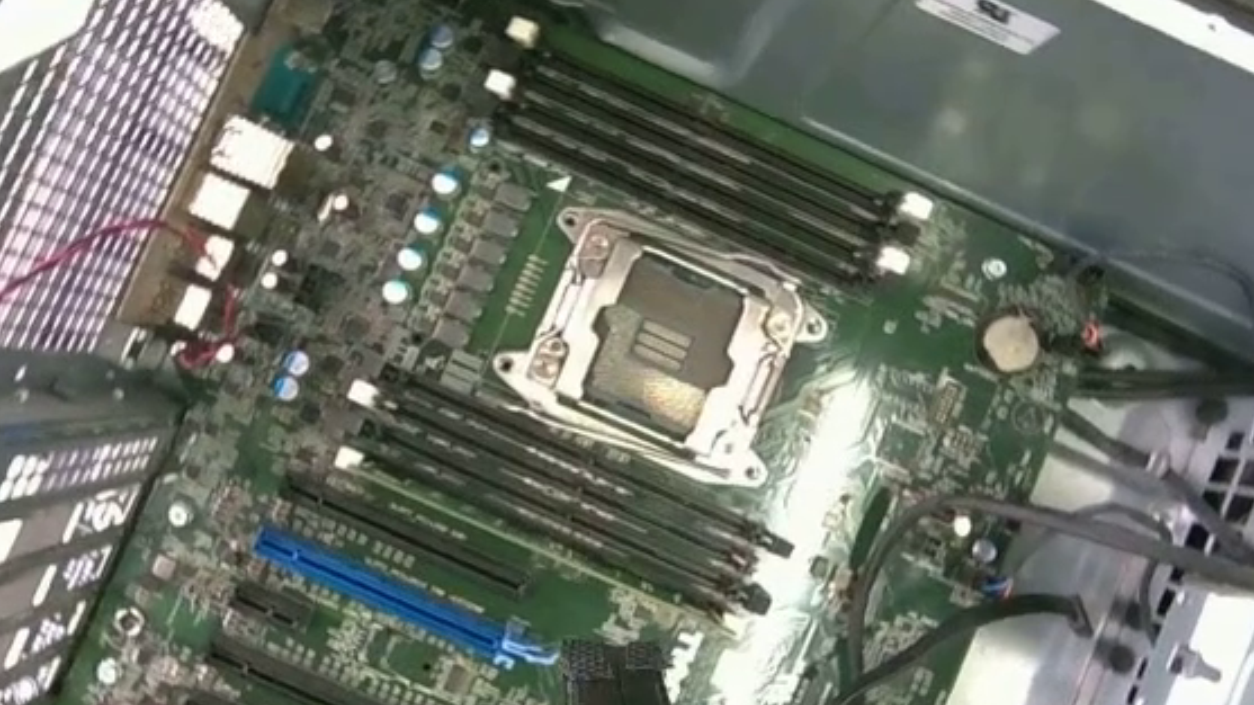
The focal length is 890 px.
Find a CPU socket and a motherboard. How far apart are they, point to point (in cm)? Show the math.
CPU socket: pixel (665, 343), depth: about 31.4 cm
Motherboard: pixel (599, 354), depth: about 31.3 cm
Difference across the image: about 2.3 cm
Depth difference = 31.4 - 31.3 = 0.1 cm
Straight-line distance = sqrt(difference across the image^2 + depth difference^2) = sqrt(2.3^2 + 0.1^2) = 2.3 cm
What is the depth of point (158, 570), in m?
0.306
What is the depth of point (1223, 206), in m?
0.244
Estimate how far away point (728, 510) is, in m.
0.312
